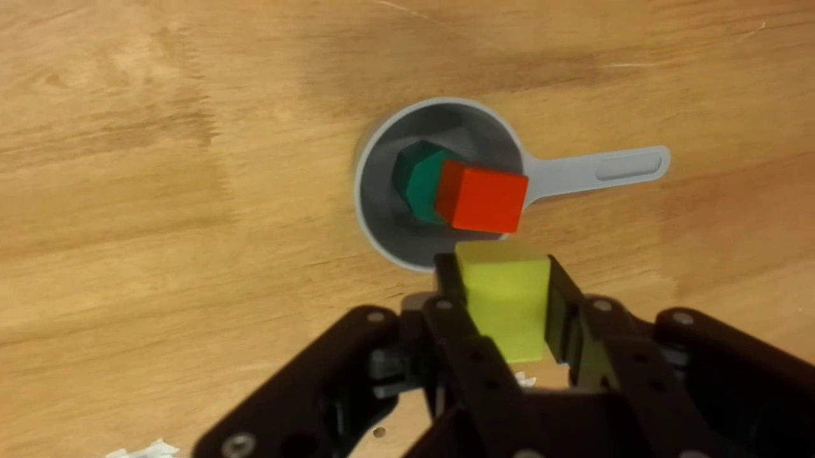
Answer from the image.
Cropping slivers off the image's lower edge, which object is lost sooner, the grey measuring cup or the red cube at (482,193)?
the red cube
In pixel coordinates where y counts downward from the top row, which of the red cube at (482,193) or the grey measuring cup has the larger y value?
the red cube
